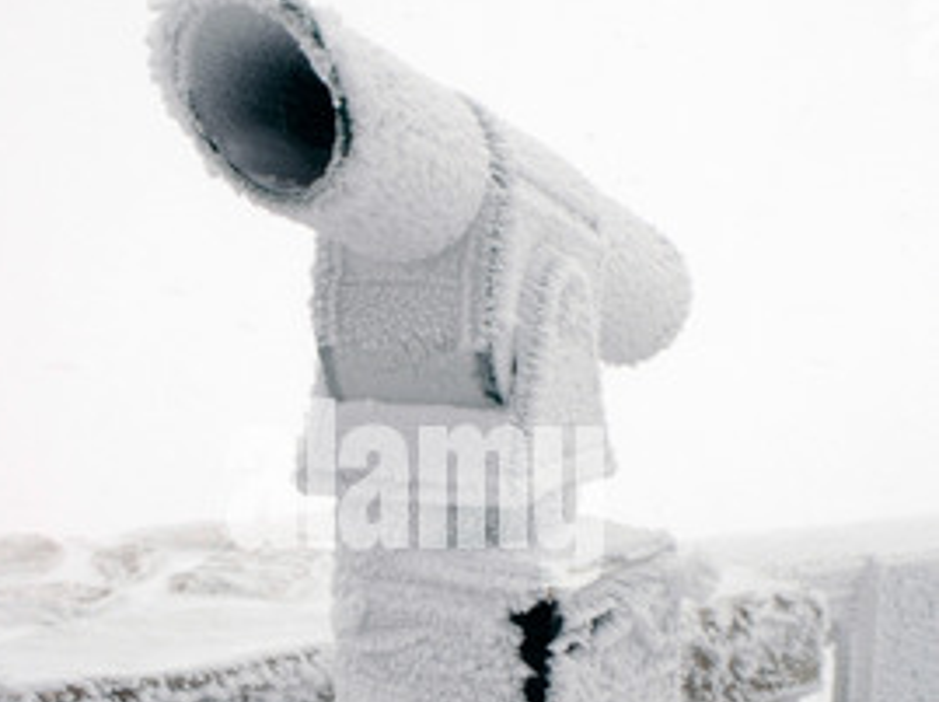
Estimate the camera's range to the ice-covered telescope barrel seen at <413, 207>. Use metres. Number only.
1.073
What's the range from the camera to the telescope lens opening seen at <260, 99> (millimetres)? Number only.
1088
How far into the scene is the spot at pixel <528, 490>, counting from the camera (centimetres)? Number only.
116.6
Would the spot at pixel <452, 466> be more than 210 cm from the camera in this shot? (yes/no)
no
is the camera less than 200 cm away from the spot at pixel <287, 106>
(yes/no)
yes
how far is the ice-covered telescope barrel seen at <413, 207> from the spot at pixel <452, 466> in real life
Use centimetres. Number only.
18.0
